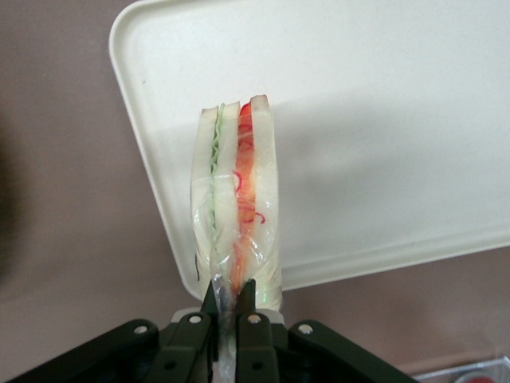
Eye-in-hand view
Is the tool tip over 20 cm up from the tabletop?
no
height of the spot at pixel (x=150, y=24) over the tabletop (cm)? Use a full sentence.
The spot at pixel (x=150, y=24) is 0.0 cm above the tabletop.
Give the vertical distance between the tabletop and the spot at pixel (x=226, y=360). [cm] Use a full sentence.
Relative to the tabletop, the height of the spot at pixel (x=226, y=360) is 16.8 cm.
